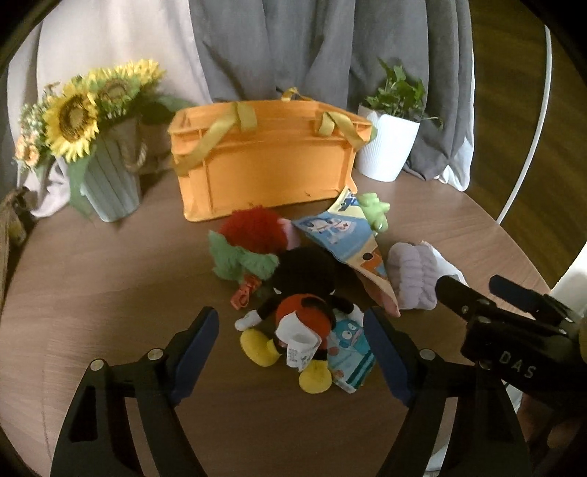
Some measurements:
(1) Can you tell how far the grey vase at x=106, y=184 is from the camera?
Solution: Roughly 25.0cm from the viewpoint.
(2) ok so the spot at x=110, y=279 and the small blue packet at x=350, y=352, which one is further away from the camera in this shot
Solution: The spot at x=110, y=279 is the farther one.
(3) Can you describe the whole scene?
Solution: A pile of soft toys and colourful packets sits on a brown wooden surface, in front of an orange container with tan handles. Sunflowers in a grey pot stand on the left and a green plant in a white pot stands at the back, with grey and white curtains behind. Black gripper parts reach in from the bottom and right edges.
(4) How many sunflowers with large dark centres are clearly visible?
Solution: One.
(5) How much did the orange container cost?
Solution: The photo can't tell me that.
